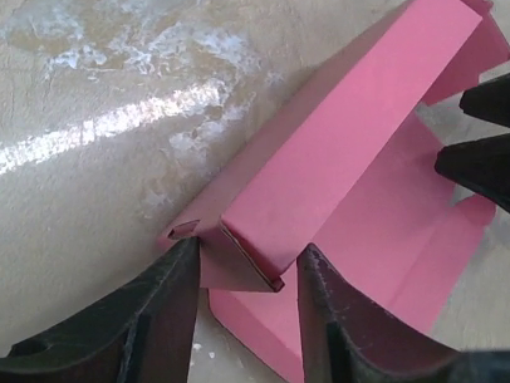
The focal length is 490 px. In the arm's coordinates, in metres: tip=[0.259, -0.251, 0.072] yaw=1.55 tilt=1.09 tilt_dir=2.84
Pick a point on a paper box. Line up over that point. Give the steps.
Paper box: at (282, 195)
Where the gripper would land: (247, 251)
Error right in the image ≈ 0.003 m
Error up in the image ≈ 0.016 m
Image right, in the arm's axes = (cos(yaw), sin(yaw)) = (cos(1.55), sin(1.55)) = (0.021, 1.000)
Image up, in the arm's axes = (-sin(yaw), cos(yaw)) = (-1.000, 0.021)
Move = error right · image right + error up · image up = 0.003 · (0.021, 1.000) + 0.016 · (-1.000, 0.021) = (-0.016, 0.003) m
Target = tip + move = (0.259, -0.251) + (-0.016, 0.003) = (0.243, -0.248) m
Distance to move = √((-0.016)² + 0.003²) = 0.016 m
Lined up already (within 0.02 m)? 0.016 < 0.02, so yes
